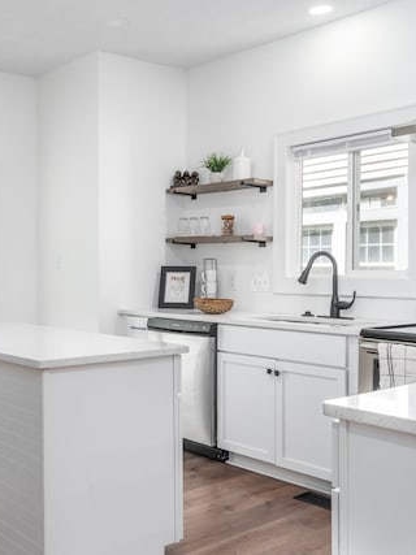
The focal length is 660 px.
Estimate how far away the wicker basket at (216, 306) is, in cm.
434.0
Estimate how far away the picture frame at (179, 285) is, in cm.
486.7
